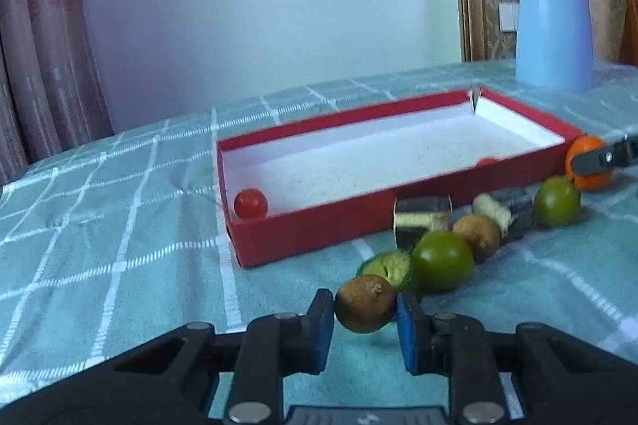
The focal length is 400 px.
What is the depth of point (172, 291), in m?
0.234
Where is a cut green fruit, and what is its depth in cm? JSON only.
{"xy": [394, 267], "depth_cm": 19.8}
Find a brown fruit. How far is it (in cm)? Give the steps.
Position in the image: (365, 303)
Edges: (365, 275), (365, 333)
Size in pixels = 333 - 275 = 58 px
Actual size ≈ 2.3 cm
Depth = focal length × actual size / size in pixels = 400 × 2.3 / 58 = 15.9 cm
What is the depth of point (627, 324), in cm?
16.6
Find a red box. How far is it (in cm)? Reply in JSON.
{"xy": [332, 175], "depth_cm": 36.4}
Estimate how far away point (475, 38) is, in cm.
111.2
